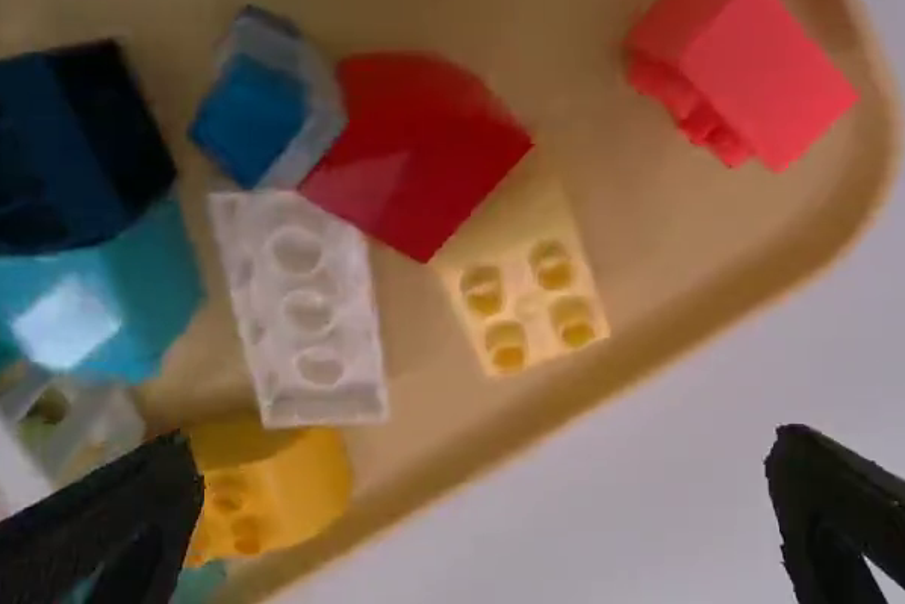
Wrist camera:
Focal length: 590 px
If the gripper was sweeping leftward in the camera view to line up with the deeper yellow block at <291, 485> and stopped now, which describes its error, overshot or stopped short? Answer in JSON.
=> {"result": "stopped short"}
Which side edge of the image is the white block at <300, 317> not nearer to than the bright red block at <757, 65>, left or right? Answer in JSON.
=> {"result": "right"}
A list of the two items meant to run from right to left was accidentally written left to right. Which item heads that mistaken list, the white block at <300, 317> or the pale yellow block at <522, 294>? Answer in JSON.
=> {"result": "the white block"}
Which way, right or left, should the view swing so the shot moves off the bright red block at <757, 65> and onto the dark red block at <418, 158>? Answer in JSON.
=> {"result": "left"}
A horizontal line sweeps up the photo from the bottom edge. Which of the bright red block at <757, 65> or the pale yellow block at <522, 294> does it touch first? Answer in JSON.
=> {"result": "the pale yellow block"}
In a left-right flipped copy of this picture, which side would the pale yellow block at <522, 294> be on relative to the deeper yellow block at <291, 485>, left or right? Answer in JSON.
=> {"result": "left"}
